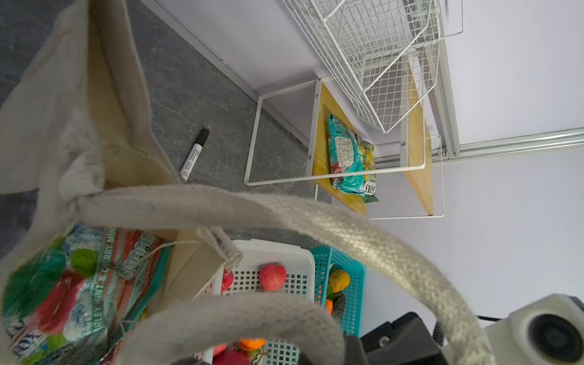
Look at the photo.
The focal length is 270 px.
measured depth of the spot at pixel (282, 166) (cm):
70
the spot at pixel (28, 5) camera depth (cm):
35
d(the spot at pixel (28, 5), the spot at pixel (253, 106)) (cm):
35
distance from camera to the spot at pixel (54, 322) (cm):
21
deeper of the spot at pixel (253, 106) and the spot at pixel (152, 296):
spot at pixel (253, 106)
